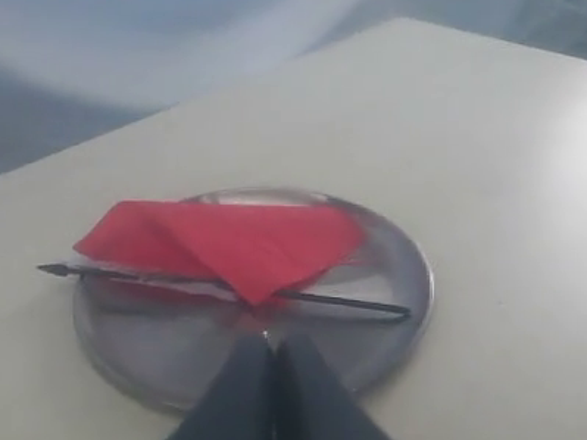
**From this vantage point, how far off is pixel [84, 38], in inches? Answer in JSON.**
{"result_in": 46.9}

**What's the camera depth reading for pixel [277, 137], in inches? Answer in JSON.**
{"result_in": 32.3}

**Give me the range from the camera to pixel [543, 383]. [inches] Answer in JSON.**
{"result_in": 19.1}

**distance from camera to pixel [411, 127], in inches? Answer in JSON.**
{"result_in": 32.9}

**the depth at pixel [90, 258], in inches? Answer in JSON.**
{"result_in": 22.9}

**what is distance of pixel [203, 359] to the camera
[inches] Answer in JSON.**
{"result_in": 20.0}

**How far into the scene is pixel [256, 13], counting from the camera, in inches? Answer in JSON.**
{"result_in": 56.1}

